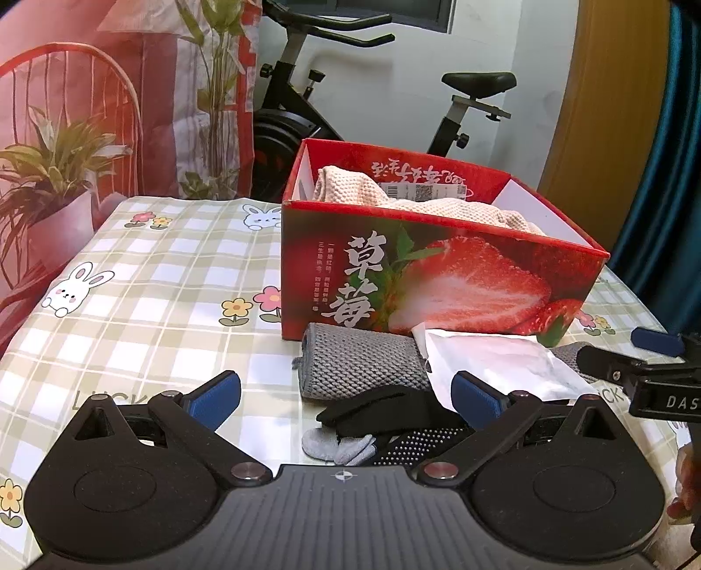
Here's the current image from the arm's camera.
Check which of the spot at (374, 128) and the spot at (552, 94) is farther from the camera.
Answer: The spot at (374, 128)
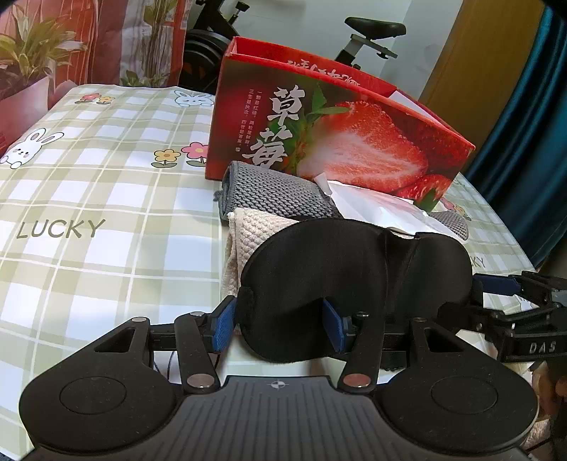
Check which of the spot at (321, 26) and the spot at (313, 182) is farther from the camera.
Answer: The spot at (321, 26)
